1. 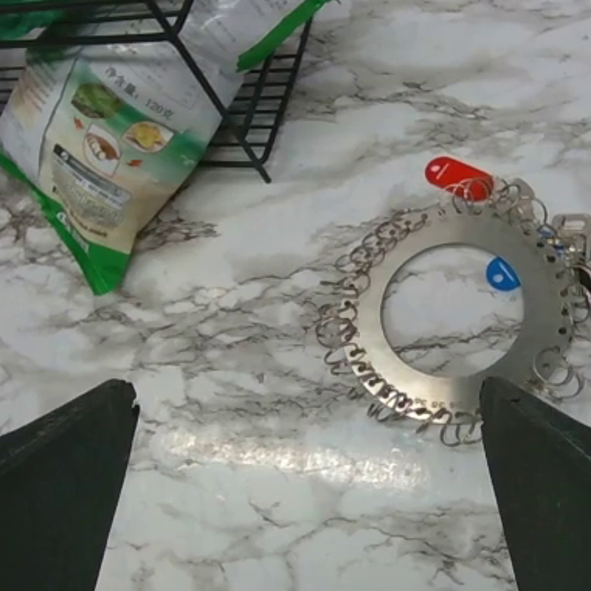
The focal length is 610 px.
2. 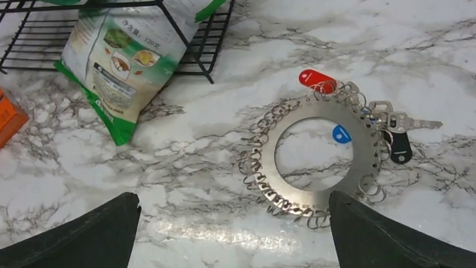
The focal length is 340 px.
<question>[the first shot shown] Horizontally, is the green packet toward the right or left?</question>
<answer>Left</answer>
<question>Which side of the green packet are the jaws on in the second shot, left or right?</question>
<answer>Right</answer>
